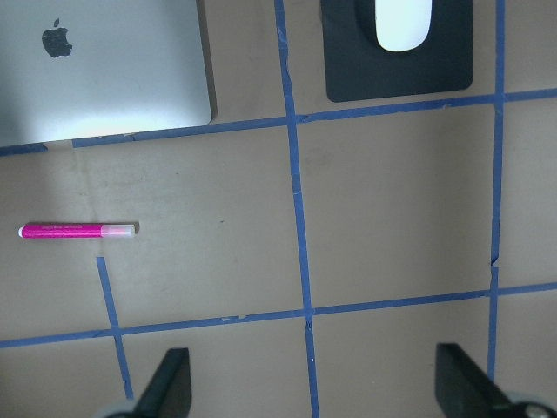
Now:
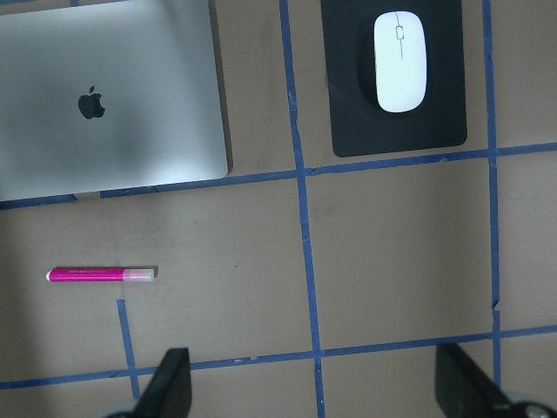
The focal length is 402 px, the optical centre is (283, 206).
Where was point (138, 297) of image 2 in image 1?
[119, 254]
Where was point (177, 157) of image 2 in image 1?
[155, 101]
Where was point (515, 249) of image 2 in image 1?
[518, 203]
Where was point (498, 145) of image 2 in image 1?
[505, 90]
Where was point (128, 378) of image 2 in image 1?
[111, 337]
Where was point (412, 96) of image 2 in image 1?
[414, 33]
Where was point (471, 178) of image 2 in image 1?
[475, 126]
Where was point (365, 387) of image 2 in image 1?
[357, 345]
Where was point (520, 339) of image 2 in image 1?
[519, 296]
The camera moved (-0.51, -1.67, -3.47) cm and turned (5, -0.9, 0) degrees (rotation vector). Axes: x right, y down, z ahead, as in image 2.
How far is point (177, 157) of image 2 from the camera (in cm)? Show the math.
Same point in image 1: (155, 101)
Lens distortion: small
With the camera's turn undone = (155, 101) rotated by (-5, 0.9, 0) degrees = (164, 138)
Disparity in y = 138 - 157 = -19 px
Pixels from centre = 138 - 206 = -68 px
Depth = (focal length * move down - pixels from centre * move ahead) / disparity = (402 * (-1.67) - (-68) * (-3.47)) / (-19) = (-671.34 - 235.96) / (-19) = -907.3 / (-19) = 47.8 cm
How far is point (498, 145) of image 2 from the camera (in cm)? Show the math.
Same point in image 1: (505, 90)
Lens distortion: small
With the camera's turn undone = (505, 90) rotated by (-5, 0.9, 0) degrees = (509, 126)
Disparity in y = 126 - 145 = -19 px
Pixels from centre = 126 - 206 = -80 px
Depth = (focal length * move down - pixels from centre * move ahead) / disparity = (402 * (-1.67) - (-80) * (-3.47)) / (-19) = (-671.34 - 277.6) / (-19) = -948.94 / (-19) = 49.9 cm
